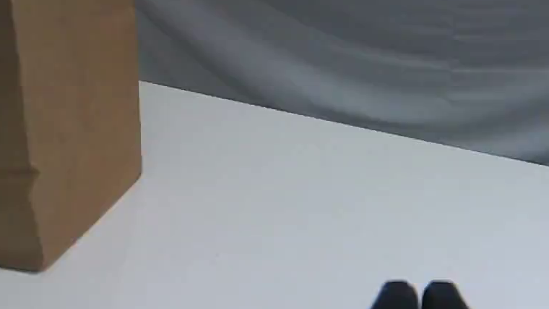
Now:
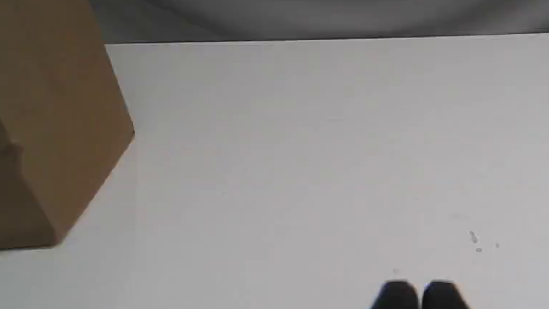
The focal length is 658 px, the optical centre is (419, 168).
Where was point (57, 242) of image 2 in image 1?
[42, 269]
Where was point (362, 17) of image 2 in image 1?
[372, 105]
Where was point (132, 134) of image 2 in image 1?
[138, 175]
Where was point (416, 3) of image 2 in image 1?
[426, 104]
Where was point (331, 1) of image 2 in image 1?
[346, 84]
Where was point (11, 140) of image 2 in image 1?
[32, 161]
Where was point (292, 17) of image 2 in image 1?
[306, 90]
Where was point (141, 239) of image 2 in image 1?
[126, 284]
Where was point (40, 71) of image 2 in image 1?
[76, 100]
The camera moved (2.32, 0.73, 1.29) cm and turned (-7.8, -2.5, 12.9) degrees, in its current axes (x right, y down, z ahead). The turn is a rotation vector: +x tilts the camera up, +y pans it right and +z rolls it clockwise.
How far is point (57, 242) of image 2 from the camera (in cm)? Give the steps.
Match in image 1: (42, 269)
Lens distortion: small
Corrected for the turn = (42, 269) rotated by (7.8, 2.5, -12.9) degrees = (106, 253)
Shift in x = 106 − 57 = 49 px
Pixels from centre = 106 − 419 = -313 px
Depth = (focal length × move right − pixels from centre × move ahead) / shift = (658 × 2.32 − (-313) × 1.29) / 49 = (1526.56 − (-403.77)) / 49 = 1930.33 / 49 = 39.4 cm
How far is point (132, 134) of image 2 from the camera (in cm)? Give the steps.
Match in image 1: (138, 175)
Lens distortion: small
Corrected for the turn = (138, 175) rotated by (7.8, 2.5, -12.9) degrees = (169, 145)
Shift in x = 169 − 132 = 37 px
Pixels from centre = 169 − 419 = -250 px
Depth = (focal length × move right − pixels from centre × move ahead) / shift = (658 × 2.32 − (-250) × 1.29) / 37 = (1526.56 − (-322.5)) / 37 = 1849.06 / 37 = 50.0 cm
